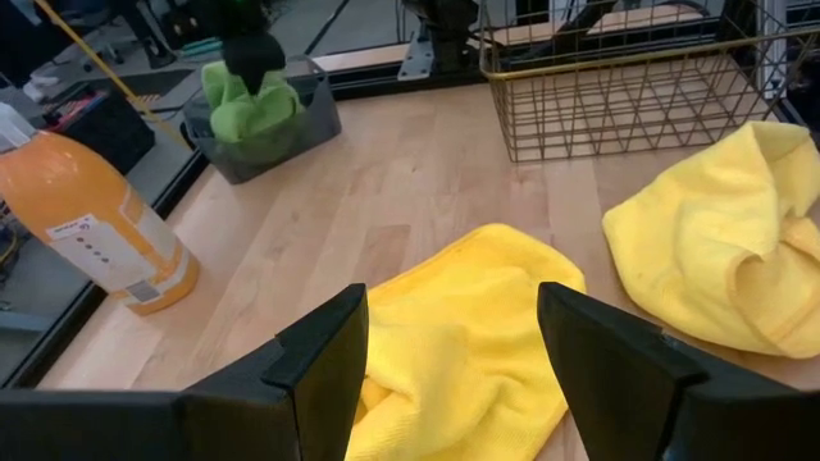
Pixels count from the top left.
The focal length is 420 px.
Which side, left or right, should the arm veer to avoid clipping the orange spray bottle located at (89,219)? right
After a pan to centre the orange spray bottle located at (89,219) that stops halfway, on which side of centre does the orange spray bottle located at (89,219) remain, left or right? left
